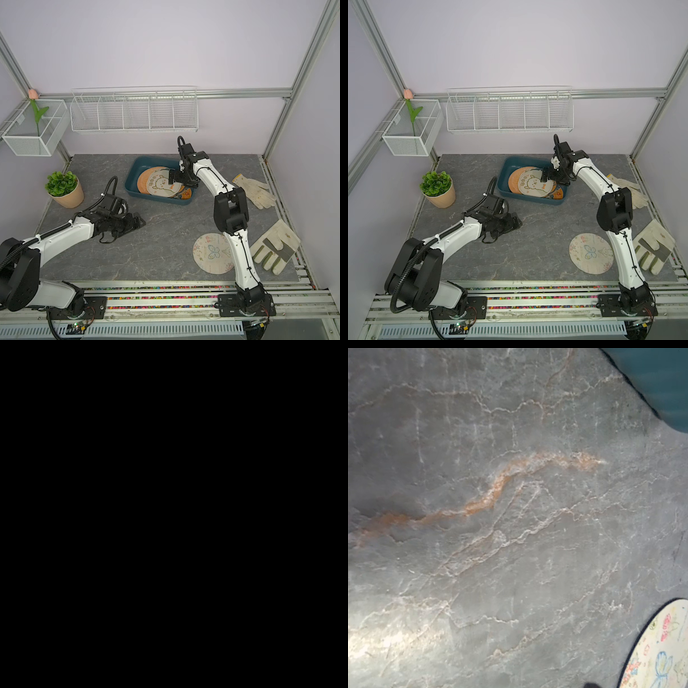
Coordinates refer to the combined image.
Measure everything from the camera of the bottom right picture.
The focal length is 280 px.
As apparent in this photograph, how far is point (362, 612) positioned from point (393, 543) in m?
0.033

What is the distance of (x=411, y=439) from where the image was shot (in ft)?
0.397

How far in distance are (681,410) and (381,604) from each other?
0.724 ft

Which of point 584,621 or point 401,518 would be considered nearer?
point 401,518

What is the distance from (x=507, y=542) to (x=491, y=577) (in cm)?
2.1

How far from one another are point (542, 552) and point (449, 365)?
4.57 inches

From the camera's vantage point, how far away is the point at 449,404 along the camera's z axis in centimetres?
13.2

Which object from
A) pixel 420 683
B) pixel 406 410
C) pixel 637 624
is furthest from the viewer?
pixel 637 624

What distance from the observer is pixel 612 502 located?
9.45 inches

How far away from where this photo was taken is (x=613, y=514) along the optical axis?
24.3cm

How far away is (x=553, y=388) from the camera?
0.179 meters

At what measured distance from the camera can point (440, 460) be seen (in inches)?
5.21

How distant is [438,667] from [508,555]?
7.2 centimetres

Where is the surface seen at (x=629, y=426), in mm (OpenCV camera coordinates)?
(75, -60, 239)

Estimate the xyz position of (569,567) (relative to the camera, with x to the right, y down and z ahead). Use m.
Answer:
(0.033, 0.034, 0.215)

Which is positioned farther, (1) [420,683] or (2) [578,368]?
(2) [578,368]

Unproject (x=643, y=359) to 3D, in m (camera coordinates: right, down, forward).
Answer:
(0.065, -0.081, 0.189)

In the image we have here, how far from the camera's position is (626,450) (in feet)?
0.791

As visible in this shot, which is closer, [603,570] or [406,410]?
[406,410]

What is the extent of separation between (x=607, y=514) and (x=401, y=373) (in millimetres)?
175

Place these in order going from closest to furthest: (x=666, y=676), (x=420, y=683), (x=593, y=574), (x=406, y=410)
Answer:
(x=406, y=410) → (x=420, y=683) → (x=593, y=574) → (x=666, y=676)

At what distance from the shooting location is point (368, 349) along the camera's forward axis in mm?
104

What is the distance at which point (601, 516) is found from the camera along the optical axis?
0.764 ft
